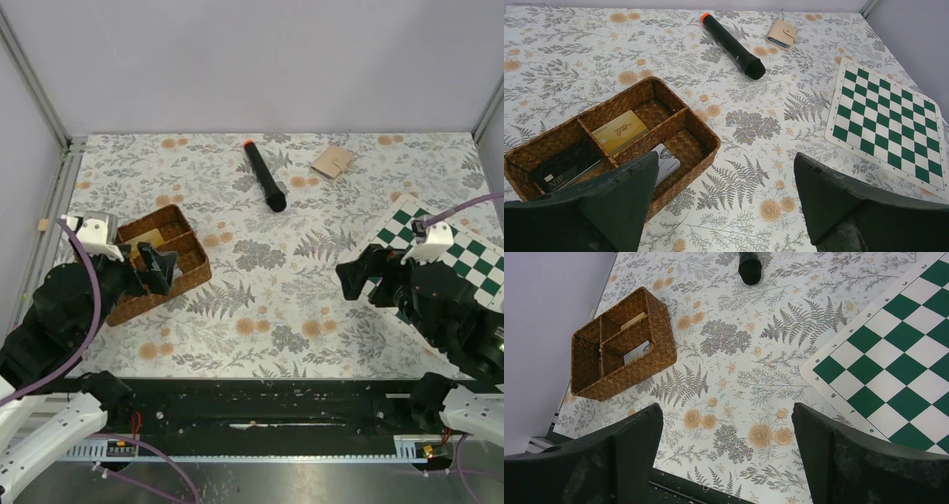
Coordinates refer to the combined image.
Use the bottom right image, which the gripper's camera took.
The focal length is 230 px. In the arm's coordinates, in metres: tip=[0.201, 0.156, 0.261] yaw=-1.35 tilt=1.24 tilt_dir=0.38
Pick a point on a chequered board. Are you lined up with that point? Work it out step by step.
Chequered board: pixel (903, 357)
Going straight down, the gripper lands at: (795, 437)
Offset right in the picture ~ 0.169 m
Offset up in the picture ~ 0.111 m
Picture right, in the arm's axes = (cos(yaw), sin(yaw)) = (cos(-1.35), sin(-1.35)) = (0.219, -0.976)
Picture up, in the arm's axes = (-sin(yaw), cos(yaw)) = (0.976, 0.219)
Move = offset right * picture right + offset up * picture up = 0.169 * (0.219, -0.976) + 0.111 * (0.976, 0.219) = (0.145, -0.141) m
Target = tip + move = (0.201, 0.156) + (0.145, -0.141) = (0.346, 0.015) m
Length of the move = sqrt(0.145**2 + (-0.141)**2) = 0.202 m
Lined up (within 0.02 m)? 0.202 >= 0.02, so no
